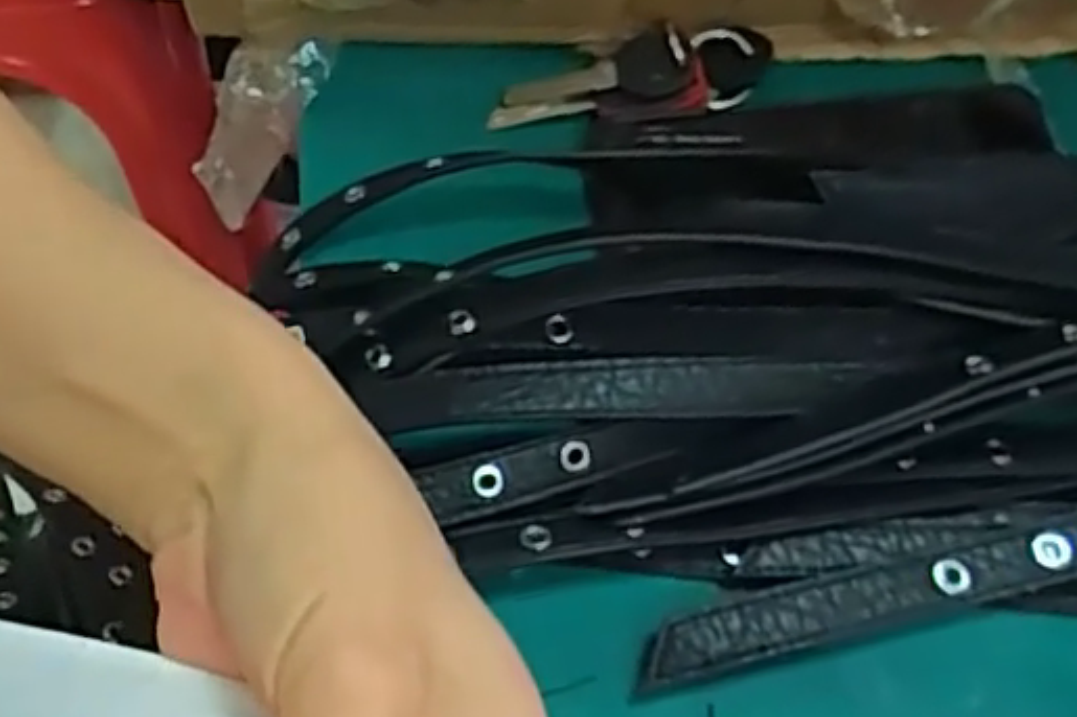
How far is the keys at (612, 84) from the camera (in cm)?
44.0
